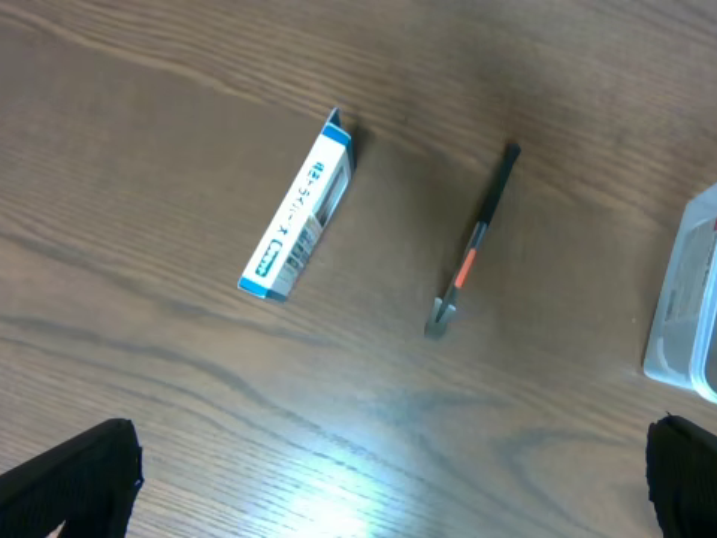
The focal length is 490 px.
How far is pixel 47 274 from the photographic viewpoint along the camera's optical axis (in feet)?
1.45

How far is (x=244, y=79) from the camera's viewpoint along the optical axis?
0.46 metres

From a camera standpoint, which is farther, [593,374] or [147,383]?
[147,383]

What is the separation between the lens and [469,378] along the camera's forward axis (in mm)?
393

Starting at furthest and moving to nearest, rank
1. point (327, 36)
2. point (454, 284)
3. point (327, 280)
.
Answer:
point (327, 36) → point (327, 280) → point (454, 284)

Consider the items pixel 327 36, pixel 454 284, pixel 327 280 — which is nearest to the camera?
pixel 454 284

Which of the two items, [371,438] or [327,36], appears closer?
[371,438]

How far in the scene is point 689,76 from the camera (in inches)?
16.50

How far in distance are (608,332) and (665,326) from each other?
45 mm

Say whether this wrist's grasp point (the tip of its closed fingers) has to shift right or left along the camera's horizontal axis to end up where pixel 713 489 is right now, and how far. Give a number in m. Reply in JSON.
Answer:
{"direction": "right", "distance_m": 0.043}

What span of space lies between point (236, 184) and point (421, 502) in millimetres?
310

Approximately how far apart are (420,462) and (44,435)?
307 millimetres

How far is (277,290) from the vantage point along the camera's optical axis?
1.206 feet

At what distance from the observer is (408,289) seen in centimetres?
41.0

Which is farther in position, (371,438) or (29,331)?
(29,331)

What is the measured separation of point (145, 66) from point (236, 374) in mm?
297

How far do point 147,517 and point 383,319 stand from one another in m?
0.24

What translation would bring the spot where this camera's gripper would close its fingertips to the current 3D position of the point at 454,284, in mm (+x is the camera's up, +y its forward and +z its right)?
(21, 283, 67)

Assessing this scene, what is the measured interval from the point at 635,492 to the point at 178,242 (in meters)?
0.43

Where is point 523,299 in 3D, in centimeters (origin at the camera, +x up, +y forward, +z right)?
(-2.6, 39.9, 14.0)

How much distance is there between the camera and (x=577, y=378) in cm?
38.3

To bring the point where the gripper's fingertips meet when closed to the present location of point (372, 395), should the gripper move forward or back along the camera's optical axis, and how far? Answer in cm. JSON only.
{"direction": "forward", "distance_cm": 30.3}

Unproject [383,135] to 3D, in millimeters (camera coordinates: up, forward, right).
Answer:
(120, 437, 23)

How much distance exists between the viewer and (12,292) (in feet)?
1.45

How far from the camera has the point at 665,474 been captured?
0.269 feet

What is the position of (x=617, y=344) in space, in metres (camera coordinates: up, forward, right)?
(-0.063, 0.385, 0.217)

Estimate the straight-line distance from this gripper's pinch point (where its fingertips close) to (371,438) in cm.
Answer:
31.5
